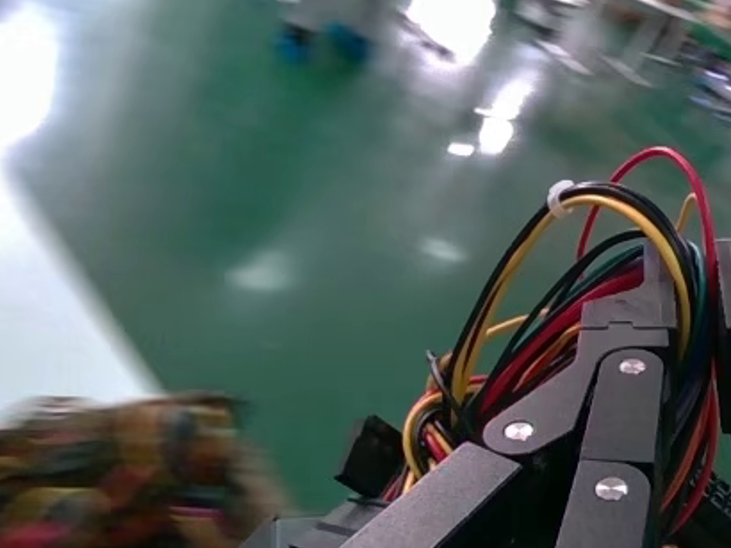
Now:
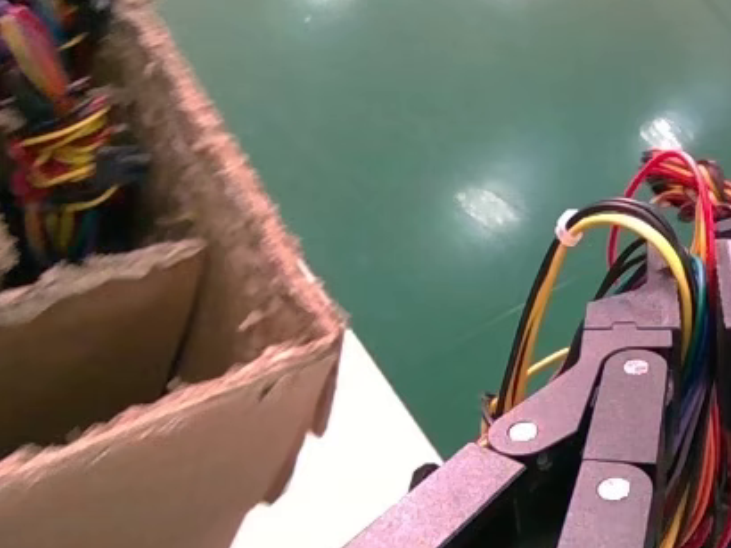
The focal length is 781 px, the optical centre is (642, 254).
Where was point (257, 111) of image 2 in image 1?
hidden
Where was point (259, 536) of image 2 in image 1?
out of view
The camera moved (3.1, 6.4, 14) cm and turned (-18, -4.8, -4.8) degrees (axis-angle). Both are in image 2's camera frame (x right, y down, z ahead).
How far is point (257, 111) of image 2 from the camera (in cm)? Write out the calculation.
Match in image 1: hidden, so can't triangulate
Estimated depth: about 143.6 cm
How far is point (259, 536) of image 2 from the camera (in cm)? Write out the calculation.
Match in image 1: out of view, so can't triangulate
Estimated depth: about 51.9 cm
